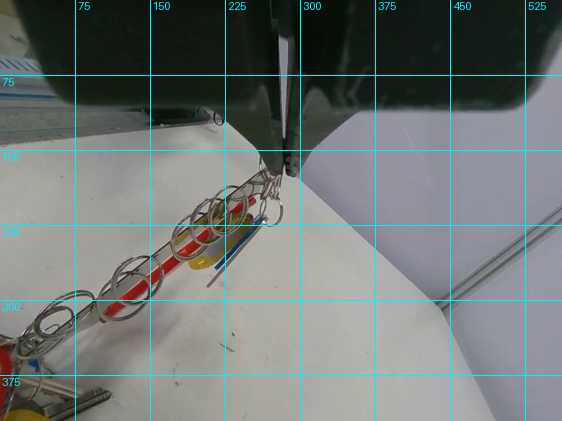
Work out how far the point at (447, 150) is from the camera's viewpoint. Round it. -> About 81 cm.
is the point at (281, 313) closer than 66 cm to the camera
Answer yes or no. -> Yes.
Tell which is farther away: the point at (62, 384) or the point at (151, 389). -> The point at (151, 389).
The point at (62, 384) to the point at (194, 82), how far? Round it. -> About 20 cm.
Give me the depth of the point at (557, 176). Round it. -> About 79 cm.
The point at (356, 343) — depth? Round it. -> About 42 cm.
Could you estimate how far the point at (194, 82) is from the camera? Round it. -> About 3 cm.
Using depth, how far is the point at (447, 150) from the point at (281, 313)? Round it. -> About 66 cm.
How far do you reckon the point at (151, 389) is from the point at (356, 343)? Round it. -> About 29 cm.
